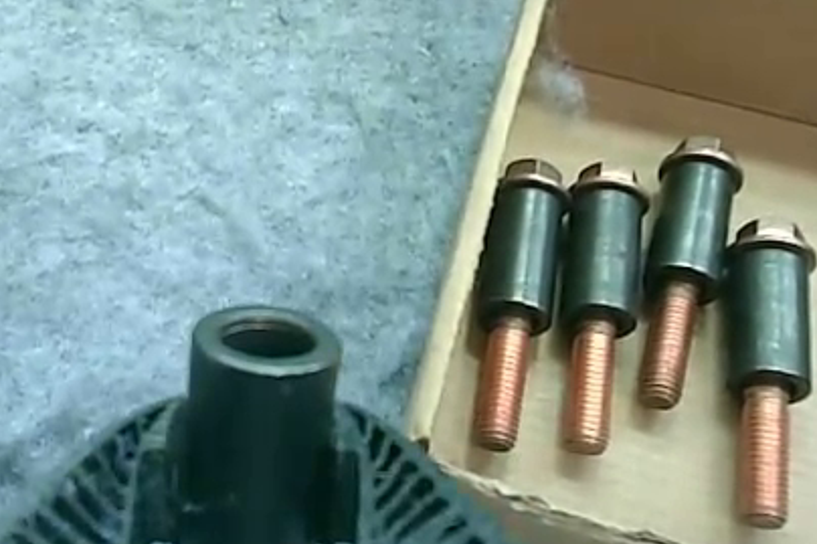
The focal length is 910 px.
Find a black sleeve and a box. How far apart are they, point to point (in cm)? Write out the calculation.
Black sleeve: at (263, 456), depth ≈ 11.5 cm
Box: at (724, 31), depth ≈ 24.5 cm
Difference in the image plane ≈ 14.5 cm
Depth difference = 24.5 − 11.5 = 13.0 cm
Total distance = √(difference in the image plane² + depth difference²) = √(14.5² + 13.0²) = 19.5 cm
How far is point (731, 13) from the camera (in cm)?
24.0
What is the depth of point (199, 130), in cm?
25.5
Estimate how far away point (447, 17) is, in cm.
28.3
